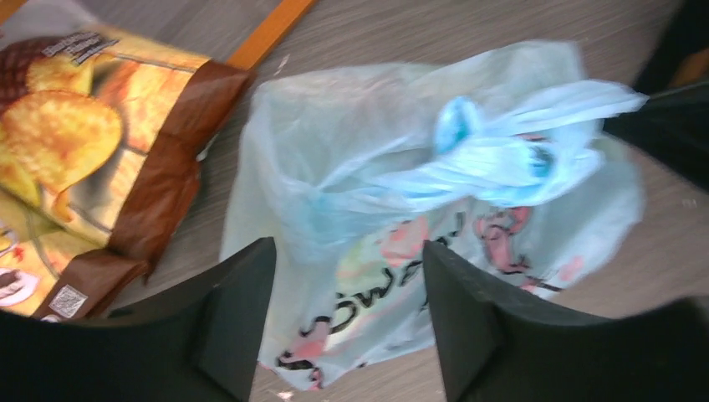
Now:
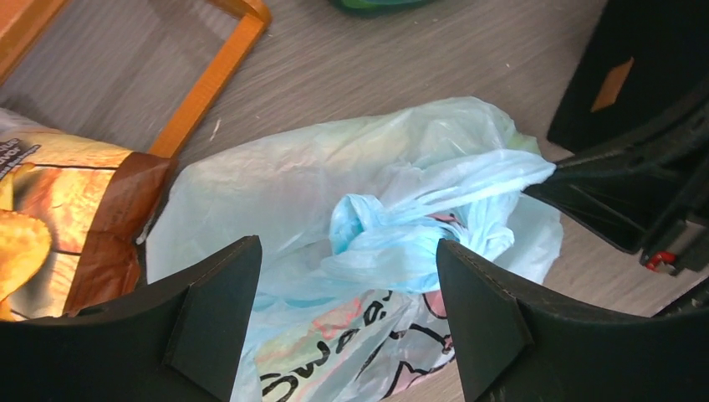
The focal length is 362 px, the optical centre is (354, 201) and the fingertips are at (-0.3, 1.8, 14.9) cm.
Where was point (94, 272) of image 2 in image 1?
[156, 178]
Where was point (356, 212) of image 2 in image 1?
[463, 117]
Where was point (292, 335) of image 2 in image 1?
[360, 256]
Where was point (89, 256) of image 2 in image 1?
[154, 158]
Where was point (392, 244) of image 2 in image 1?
[500, 147]
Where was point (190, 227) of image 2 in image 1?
[280, 129]
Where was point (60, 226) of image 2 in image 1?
[133, 120]
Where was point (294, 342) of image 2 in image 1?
[362, 264]
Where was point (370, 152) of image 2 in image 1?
[453, 81]
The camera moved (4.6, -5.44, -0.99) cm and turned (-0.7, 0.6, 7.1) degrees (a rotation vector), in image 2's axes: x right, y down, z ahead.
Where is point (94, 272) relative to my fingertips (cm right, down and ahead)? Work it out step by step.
Match in image 1: (156, 178)
Lens distortion: small
Without the rotation = (156, 178) rotated by (0.7, -0.6, -7.1) degrees = (149, 198)
Shift in y = 198 − 272 = -74 px
Pixels from centre = 198 − 201 = -3 px
Depth = (focal length × move down − pixels from centre × move ahead) / shift = (362 × (-5.44) − (-3) × (-0.99)) / (-74) = (-1969.28 − 2.97) / (-74) = -1972.25 / (-74) = 26.7 cm
Right of the camera ≈ -19.4 cm
Down from the camera ≈ 5.3 cm
Offset = (right, down, depth) − fingertips = (-19.4, 5.3, 26.7) − (-0.3, 1.8, 14.9) = (-19.1, 3.5, 11.8) cm
Would closing now pinch that exact spot? no
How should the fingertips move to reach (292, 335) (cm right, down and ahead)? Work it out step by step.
Match in image 1: (360, 256)
Lens distortion: small
Without the rotation = (360, 256) rotated by (0.7, -0.6, -7.1) degrees = (363, 251)
Shift in y = 251 − 335 = -84 px
Pixels from centre = 251 − 201 = 50 px
Depth = (focal length × move down − pixels from centre × move ahead) / shift = (362 × (-5.44) − 50 × (-0.99)) / (-84) = (-1969.28 − (-49.5)) / (-84) = -1919.78 / (-84) = 22.9 cm
Right of the camera = (x − centre x) × depth / focal length = (292 − 354) × 22.9 / 362 = -3.9 cm
Down from the camera = (y − centre y) × depth / focal length = (335 − 201) × 22.9 / 362 = 8.5 cm
Offset = (right, down, depth) − fingertips = (-3.9, 8.5, 22.9) − (-0.3, 1.8, 14.9) = (-3.6, 6.7, 8.0) cm
Would closing now pinch that exact spot? no
